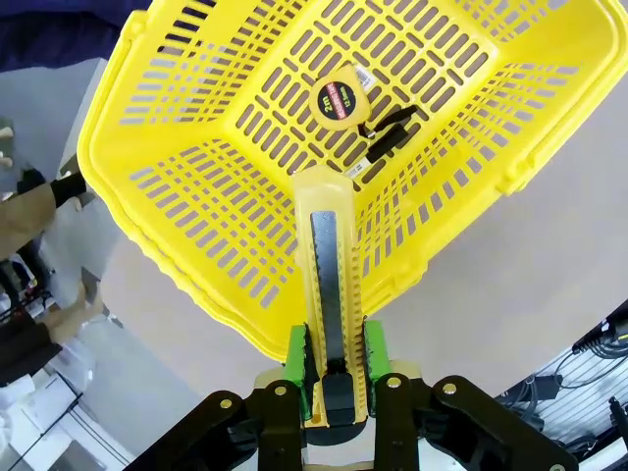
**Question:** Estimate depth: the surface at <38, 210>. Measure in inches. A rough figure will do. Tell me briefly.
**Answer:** Seen from the camera, the surface at <38, 210> lies at a depth of 52 inches.

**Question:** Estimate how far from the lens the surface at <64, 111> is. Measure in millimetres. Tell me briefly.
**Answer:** The surface at <64, 111> appears at a camera distance of 1551 millimetres.

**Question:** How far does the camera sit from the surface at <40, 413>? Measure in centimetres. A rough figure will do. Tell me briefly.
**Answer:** From the lens, the surface at <40, 413> is about 232 centimetres away.

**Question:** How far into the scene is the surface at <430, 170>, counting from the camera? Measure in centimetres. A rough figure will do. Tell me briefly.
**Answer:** Measured from the camera, the surface at <430, 170> is 28 centimetres away.

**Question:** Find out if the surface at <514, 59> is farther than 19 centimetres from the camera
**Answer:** yes

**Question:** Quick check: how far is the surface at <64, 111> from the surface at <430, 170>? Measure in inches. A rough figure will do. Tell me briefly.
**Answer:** The surface at <64, 111> and the surface at <430, 170> are 81 inches apart.

